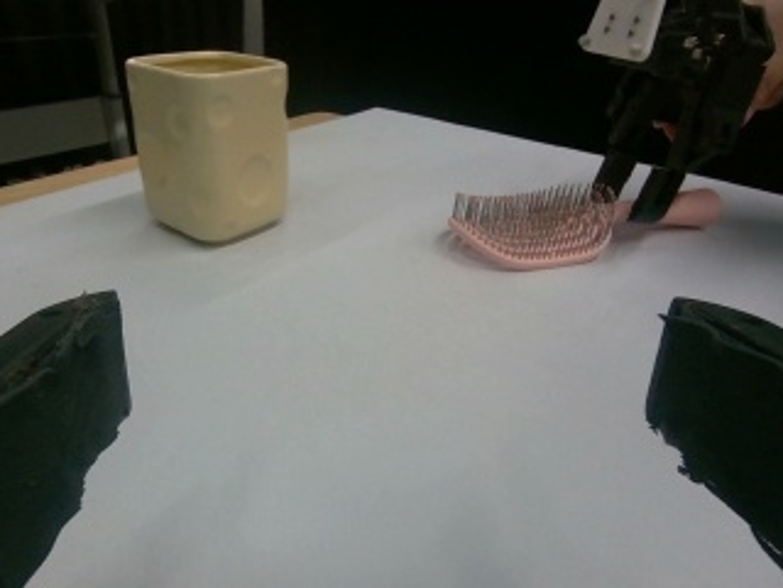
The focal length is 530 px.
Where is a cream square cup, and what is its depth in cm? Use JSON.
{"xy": [206, 94], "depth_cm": 30.3}
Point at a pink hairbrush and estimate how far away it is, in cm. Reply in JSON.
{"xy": [541, 229], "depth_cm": 36.9}
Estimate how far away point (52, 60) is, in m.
1.688
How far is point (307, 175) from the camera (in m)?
0.492
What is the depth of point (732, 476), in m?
0.073
